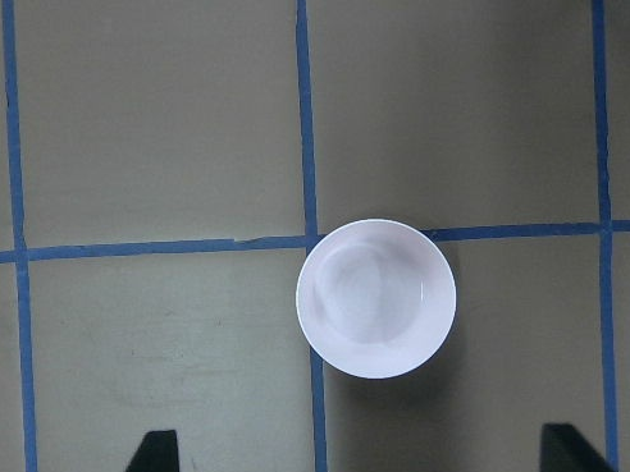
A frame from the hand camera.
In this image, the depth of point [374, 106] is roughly 0.488 m.
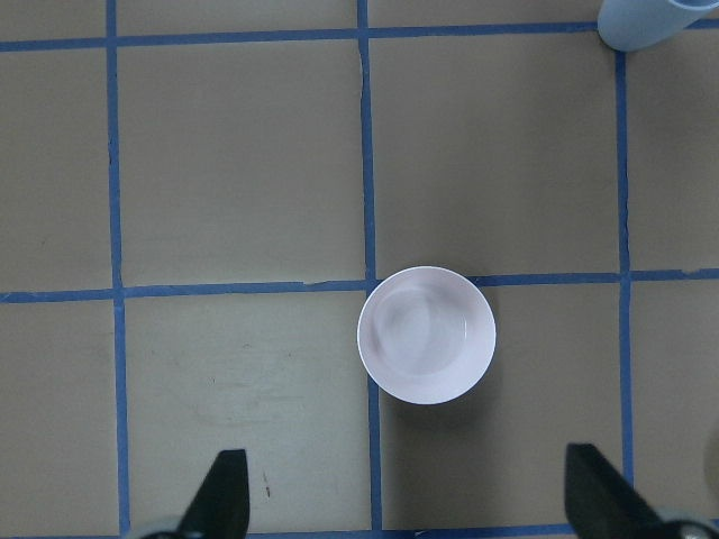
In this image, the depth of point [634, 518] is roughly 0.110 m.
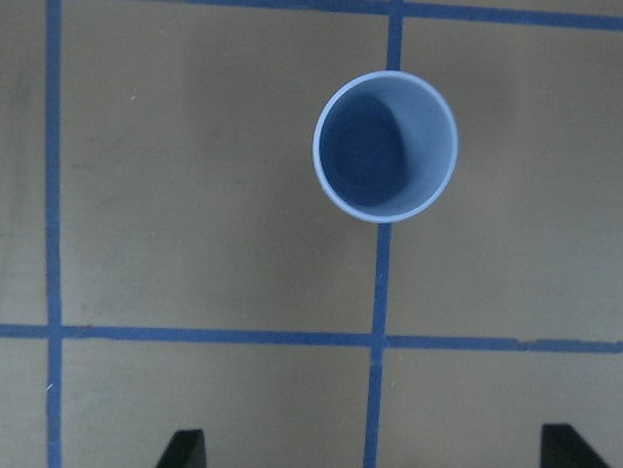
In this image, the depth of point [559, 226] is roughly 0.407 m.
